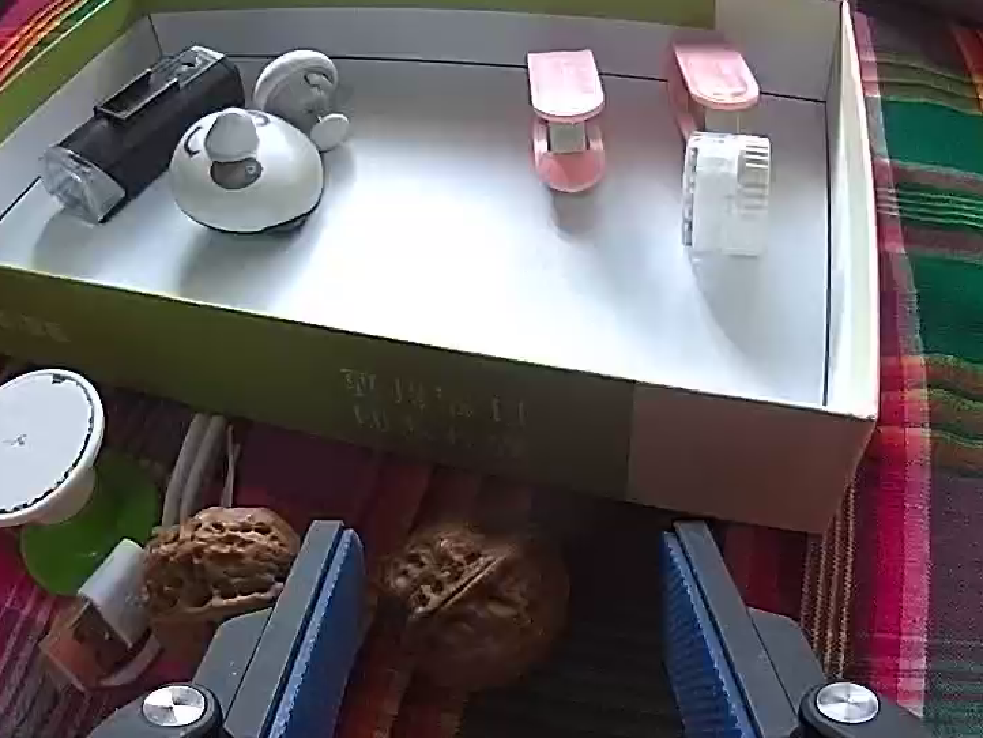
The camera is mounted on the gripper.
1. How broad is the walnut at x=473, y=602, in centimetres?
That'd be about 2.7 cm.
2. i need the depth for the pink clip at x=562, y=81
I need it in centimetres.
Roughly 20.5 cm.
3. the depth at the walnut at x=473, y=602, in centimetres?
Roughly 11.8 cm.
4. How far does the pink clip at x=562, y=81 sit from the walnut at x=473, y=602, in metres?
Looks like 0.136 m.
